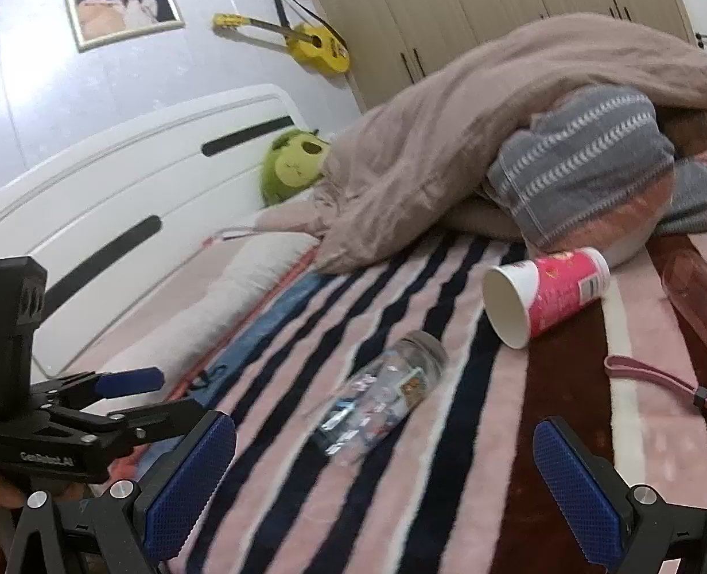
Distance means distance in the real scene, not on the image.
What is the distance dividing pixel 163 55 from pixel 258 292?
117.2cm

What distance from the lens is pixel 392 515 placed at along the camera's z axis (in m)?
0.221

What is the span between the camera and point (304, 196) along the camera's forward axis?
1178mm

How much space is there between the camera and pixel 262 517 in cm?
26.1

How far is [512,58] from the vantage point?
47.5cm

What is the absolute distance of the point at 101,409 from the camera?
1.258ft

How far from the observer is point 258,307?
658mm

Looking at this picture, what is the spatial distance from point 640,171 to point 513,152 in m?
0.178

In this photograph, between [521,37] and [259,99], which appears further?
[259,99]

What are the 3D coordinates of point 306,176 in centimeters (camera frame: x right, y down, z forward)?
(-17.4, -39.8, 122.8)

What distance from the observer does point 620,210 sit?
0.990 ft

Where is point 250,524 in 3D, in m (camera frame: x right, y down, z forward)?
(-0.099, 0.212, 0.258)

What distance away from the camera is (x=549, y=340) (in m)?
0.295

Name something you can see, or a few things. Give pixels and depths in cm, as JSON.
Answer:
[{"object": "white headboard", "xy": [112, 199], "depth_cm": 80.8}]

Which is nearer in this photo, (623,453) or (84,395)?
(623,453)

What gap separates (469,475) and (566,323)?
18.4 centimetres

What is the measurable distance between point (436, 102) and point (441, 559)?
0.650 metres

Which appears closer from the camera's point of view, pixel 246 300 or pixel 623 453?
pixel 623 453
